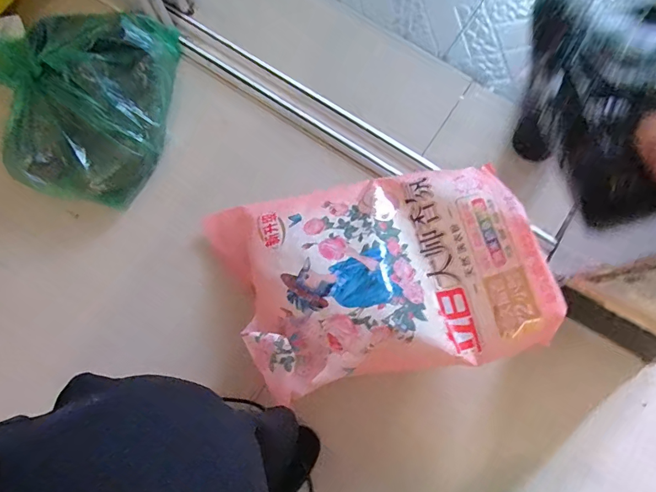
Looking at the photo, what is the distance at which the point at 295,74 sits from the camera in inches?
32.59

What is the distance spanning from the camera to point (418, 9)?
714 mm

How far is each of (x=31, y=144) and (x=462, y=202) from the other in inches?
22.90

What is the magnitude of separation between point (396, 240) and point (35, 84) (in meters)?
0.53

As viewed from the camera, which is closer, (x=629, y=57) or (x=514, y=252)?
(x=629, y=57)

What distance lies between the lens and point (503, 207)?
49.6cm

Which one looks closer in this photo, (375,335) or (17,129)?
(375,335)

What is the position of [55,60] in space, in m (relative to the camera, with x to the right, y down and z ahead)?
(-0.364, -0.247, 0.556)

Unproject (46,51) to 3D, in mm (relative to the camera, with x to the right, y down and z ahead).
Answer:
(-385, -265, 568)

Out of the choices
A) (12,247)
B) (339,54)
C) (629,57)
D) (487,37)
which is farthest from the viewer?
(12,247)

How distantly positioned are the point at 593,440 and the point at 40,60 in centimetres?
88.7

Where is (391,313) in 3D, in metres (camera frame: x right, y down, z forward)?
(0.071, 0.075, 0.464)

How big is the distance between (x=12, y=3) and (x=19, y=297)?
62.8 centimetres

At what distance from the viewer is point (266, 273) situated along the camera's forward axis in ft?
1.78

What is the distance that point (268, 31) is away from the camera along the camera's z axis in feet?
2.56

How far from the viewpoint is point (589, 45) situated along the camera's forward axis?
25.9cm

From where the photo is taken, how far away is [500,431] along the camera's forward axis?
55.8cm

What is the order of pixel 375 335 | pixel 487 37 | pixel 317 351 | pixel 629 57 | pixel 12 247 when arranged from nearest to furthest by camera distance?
pixel 629 57 < pixel 375 335 < pixel 317 351 < pixel 487 37 < pixel 12 247

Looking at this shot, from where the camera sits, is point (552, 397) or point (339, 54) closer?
point (552, 397)

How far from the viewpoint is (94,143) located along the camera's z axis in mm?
586

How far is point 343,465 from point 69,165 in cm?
56.3

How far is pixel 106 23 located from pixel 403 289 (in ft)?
1.77

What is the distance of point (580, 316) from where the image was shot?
2.509 feet
